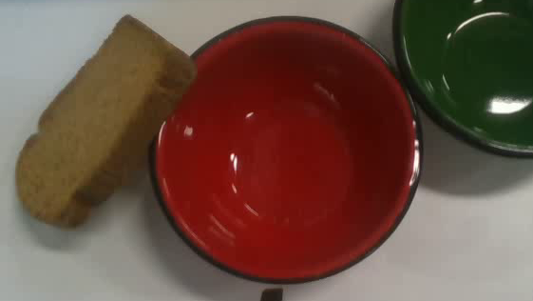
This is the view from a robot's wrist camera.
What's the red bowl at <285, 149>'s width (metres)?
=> About 0.147 metres, judging by the image.
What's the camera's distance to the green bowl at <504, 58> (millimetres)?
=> Its depth is about 385 millimetres.
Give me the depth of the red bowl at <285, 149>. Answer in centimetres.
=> 37.8 centimetres or so.
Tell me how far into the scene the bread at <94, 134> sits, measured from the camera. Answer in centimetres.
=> That's 33.7 centimetres.
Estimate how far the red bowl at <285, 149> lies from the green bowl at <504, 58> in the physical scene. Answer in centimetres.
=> ~15.7 centimetres
